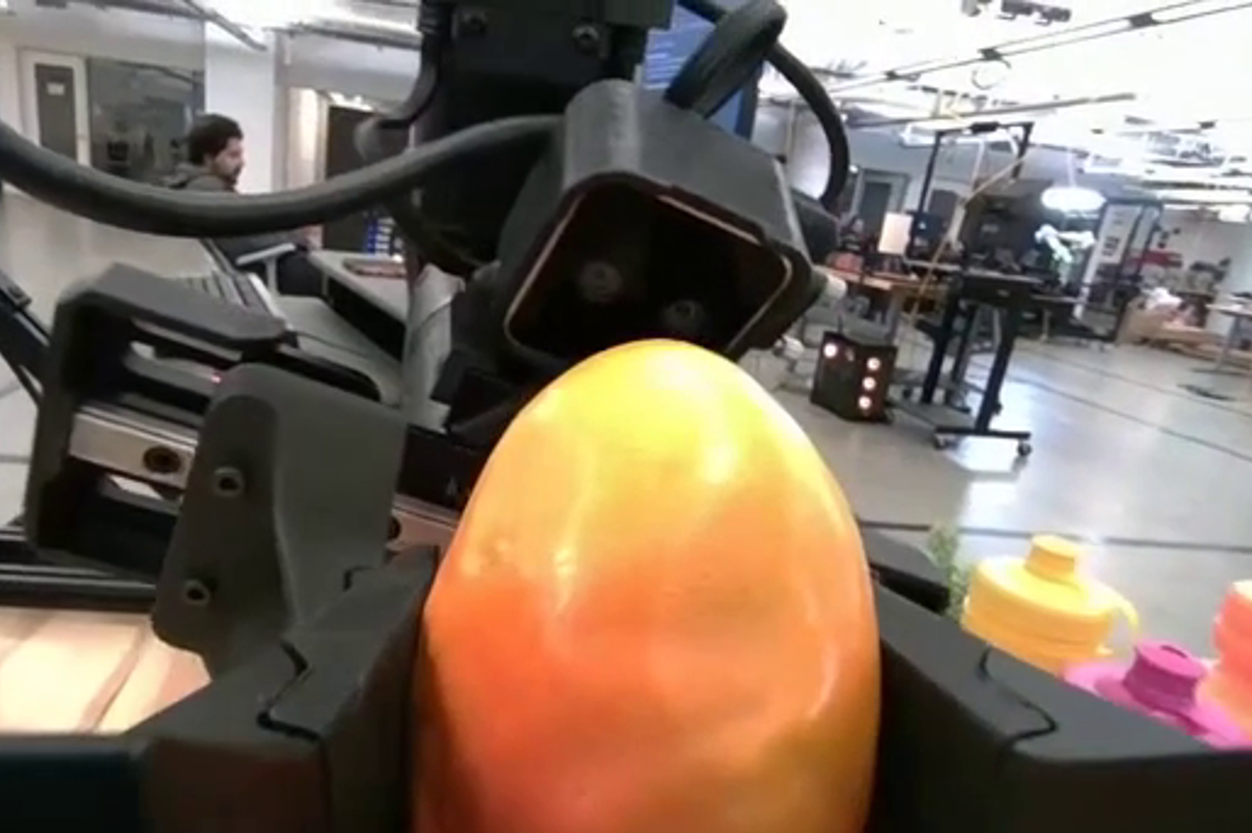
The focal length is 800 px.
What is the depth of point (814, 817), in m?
0.07
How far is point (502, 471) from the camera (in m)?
0.09
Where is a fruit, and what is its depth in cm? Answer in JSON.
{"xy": [651, 658], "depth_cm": 6.8}
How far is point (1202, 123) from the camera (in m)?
4.84
